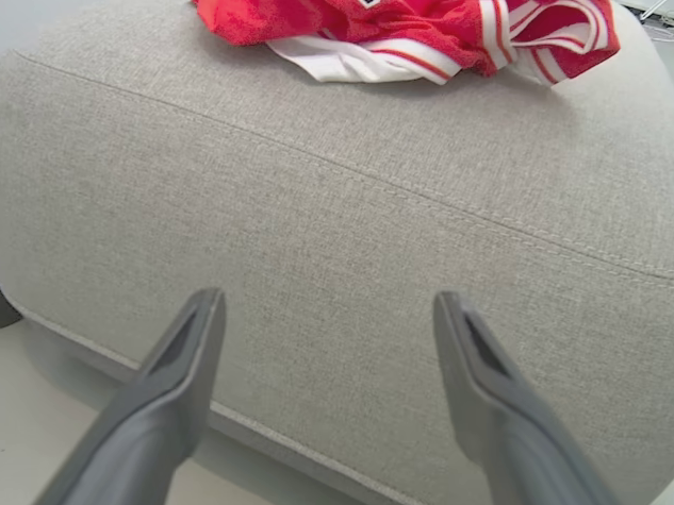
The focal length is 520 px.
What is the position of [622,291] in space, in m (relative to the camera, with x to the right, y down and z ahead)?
(0.146, 0.020, 0.272)

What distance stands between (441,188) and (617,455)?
17.9 cm

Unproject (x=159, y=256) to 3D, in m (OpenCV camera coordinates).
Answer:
(-0.115, 0.003, 0.334)

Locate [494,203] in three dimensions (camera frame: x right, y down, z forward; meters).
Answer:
(0.084, -0.026, 0.286)

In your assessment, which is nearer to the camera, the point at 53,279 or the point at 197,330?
the point at 197,330

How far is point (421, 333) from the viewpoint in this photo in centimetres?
29.2

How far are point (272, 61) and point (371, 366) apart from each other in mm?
204

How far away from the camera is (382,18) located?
0.320 meters

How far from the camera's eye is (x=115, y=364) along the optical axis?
1.388 feet

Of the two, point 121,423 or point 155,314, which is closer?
point 121,423

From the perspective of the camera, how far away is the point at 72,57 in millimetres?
346

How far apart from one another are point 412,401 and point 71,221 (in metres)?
0.256

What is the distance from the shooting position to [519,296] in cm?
27.7

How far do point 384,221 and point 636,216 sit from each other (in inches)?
5.28

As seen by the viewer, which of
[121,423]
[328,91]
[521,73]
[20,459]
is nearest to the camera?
[121,423]

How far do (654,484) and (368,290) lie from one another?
0.208 m

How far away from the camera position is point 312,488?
475 millimetres

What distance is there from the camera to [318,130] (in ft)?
1.012

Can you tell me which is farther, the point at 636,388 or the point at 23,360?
the point at 23,360

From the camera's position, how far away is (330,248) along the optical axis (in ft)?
0.968

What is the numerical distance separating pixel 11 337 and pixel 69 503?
22.93 inches

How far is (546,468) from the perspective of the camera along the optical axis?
0.068 m

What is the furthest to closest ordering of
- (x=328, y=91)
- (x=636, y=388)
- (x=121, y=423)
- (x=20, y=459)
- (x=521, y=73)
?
(x=20, y=459)
(x=521, y=73)
(x=328, y=91)
(x=636, y=388)
(x=121, y=423)
